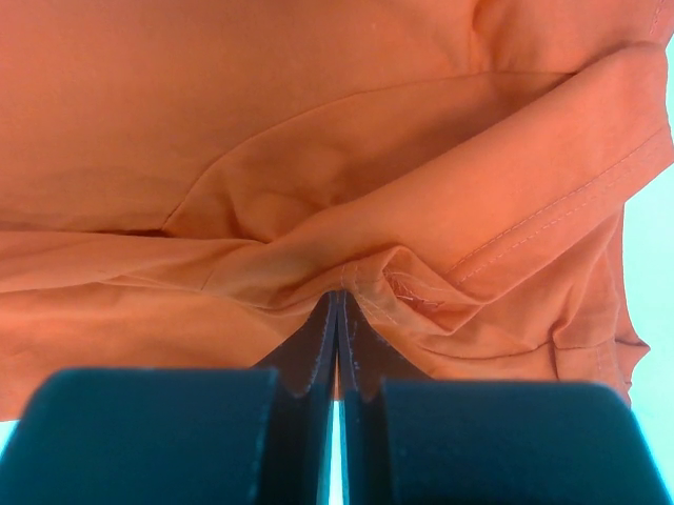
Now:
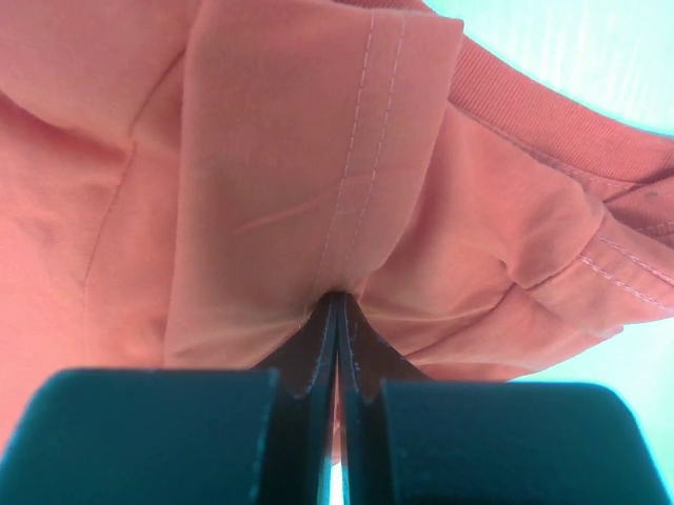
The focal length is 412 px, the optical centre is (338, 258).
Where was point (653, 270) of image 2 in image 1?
out of view
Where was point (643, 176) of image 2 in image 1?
out of view
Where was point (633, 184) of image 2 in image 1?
out of view
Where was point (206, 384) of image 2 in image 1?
on the gripper
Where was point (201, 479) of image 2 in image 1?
on the gripper
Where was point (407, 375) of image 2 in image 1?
on the gripper
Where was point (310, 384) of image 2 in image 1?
on the gripper
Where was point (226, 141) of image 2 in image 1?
out of view
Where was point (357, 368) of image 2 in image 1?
on the gripper
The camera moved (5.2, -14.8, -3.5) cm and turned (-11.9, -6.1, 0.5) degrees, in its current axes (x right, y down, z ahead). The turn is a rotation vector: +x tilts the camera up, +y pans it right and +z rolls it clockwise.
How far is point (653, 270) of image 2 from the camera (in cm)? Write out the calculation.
In image 1: out of view, so can't triangulate
Depth ≈ 11.5 cm
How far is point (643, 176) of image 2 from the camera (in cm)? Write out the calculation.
In image 1: out of view, so can't triangulate
Depth ≈ 12.3 cm
